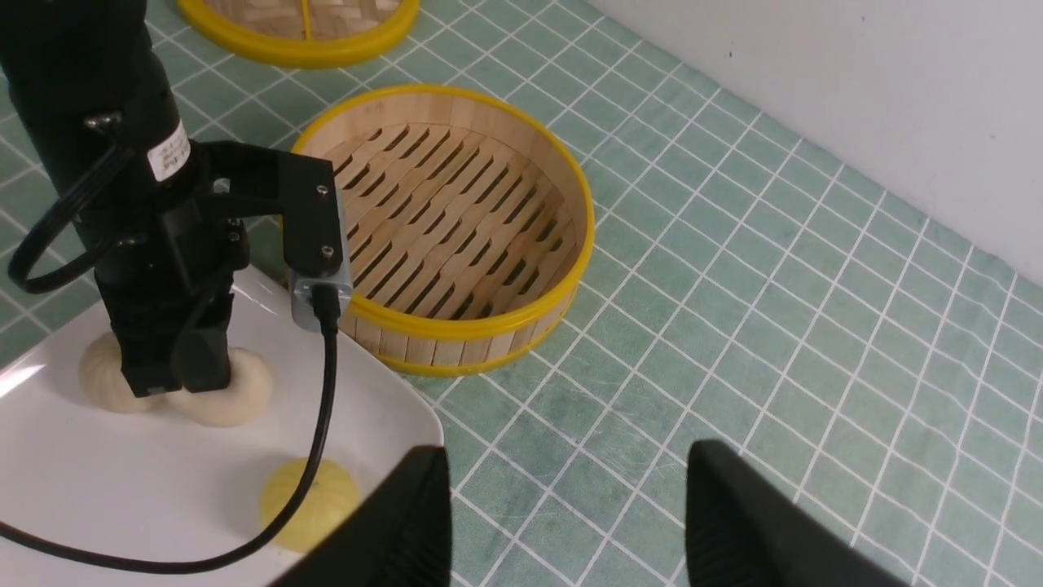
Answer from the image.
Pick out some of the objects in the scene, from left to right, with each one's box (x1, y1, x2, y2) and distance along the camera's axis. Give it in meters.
white tray: [0, 267, 442, 587], 0.444 m
round bamboo steamer basket: [293, 86, 594, 376], 0.571 m

